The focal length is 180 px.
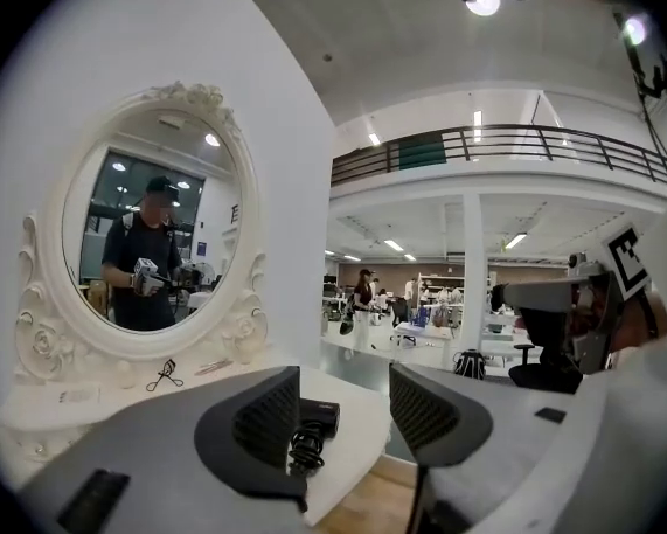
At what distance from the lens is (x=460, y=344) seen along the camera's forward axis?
1.732 m

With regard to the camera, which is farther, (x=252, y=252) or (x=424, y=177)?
(x=424, y=177)

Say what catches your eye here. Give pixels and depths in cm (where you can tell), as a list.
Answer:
- pale wooden floor (354, 526)
- hair dryer (317, 418): 27.9 cm

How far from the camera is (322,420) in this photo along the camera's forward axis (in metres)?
0.278

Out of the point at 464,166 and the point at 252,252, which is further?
the point at 464,166

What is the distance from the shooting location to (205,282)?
42.5 cm

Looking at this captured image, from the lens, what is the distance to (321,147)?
0.841 m

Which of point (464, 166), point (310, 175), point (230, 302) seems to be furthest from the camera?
point (464, 166)

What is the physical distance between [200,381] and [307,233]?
65.1 centimetres

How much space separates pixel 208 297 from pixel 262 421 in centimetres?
46.9

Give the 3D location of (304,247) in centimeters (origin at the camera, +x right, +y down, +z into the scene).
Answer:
(-12.6, -8.6, 75.2)

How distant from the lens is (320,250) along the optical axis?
0.853m

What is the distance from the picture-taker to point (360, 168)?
3160mm

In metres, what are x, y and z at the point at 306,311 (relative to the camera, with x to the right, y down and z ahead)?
(-0.121, 0.197, 0.761)

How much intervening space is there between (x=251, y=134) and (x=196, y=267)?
46.6 centimetres

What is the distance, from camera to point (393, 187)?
257.2cm

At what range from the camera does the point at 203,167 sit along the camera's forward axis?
0.411m

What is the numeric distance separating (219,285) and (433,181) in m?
2.801
